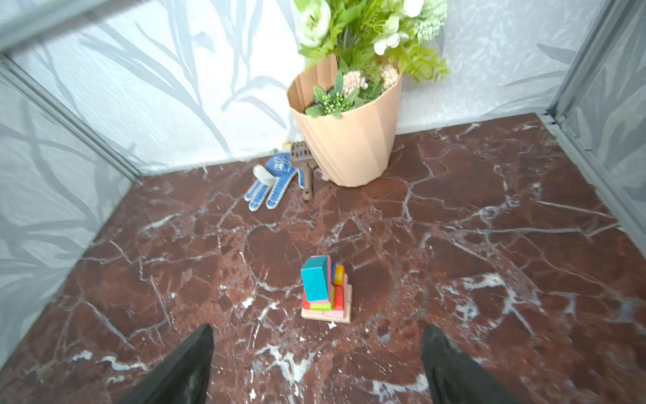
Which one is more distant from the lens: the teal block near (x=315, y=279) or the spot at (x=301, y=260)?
The spot at (x=301, y=260) is further.
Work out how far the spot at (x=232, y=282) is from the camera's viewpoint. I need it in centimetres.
Roughly 43.7 centimetres from the viewpoint.
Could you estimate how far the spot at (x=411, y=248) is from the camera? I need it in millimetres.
Approximately 379 millimetres.
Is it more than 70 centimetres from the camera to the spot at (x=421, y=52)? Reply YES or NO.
NO
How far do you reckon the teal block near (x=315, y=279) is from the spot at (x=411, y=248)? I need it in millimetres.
Roughly 183 millimetres.
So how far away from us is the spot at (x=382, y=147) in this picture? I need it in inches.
I'd say 15.9 inches.
